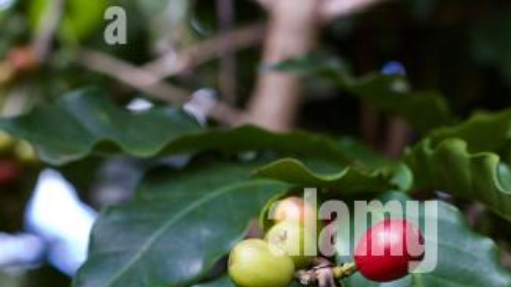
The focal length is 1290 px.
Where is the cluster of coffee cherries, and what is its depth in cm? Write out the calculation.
Position in the image: (303, 250)
Edge pixels: (229, 256), (424, 242)
Apparent size = √((424 − 229)² + (256 − 242)²) = 196 px
True size ≈ 4.0 cm
Depth = focal length × true size ÷ apparent size = 1290 × 4.0 ÷ 196 = 26.3 cm
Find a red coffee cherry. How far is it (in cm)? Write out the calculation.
Position in the image: (389, 250)
Edge pixels: (358, 268), (420, 232)
Apparent size = √((420 − 358)² + (268 − 232)²) = 72 px
True size ≈ 1.5 cm
Depth = focal length × true size ÷ apparent size = 1290 × 1.5 ÷ 72 = 26.9 cm
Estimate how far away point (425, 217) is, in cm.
32.8
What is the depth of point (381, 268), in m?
0.265
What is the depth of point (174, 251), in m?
0.346
